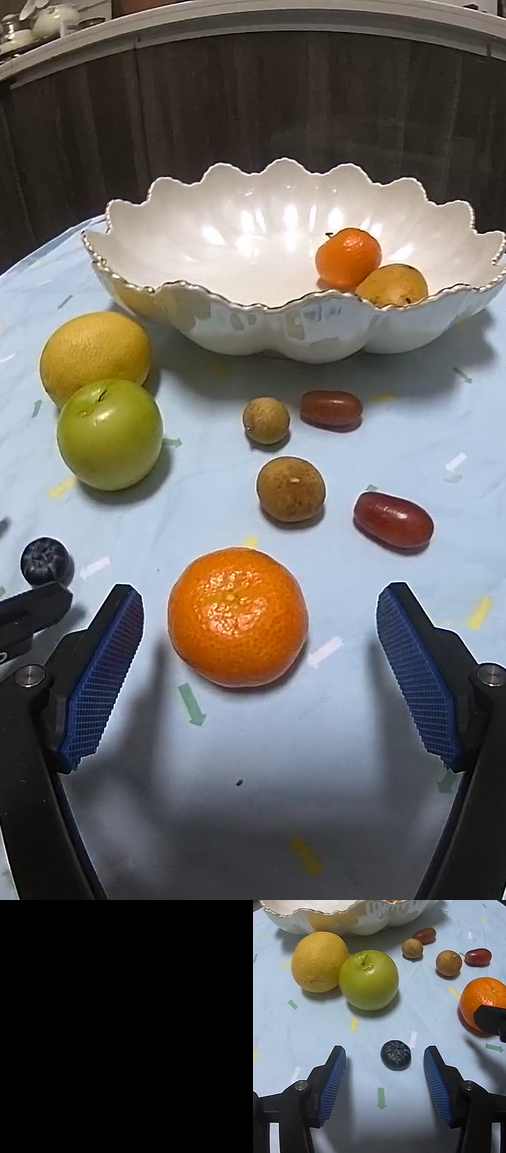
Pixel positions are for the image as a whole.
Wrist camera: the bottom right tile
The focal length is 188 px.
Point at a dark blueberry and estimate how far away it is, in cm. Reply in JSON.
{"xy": [395, 1055], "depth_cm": 12.0}
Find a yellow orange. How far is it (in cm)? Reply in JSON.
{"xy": [319, 961], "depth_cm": 14.0}
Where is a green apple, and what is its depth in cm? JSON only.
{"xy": [368, 980], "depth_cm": 13.1}
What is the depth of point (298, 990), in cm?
17.6
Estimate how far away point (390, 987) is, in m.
0.138
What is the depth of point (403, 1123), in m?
0.103
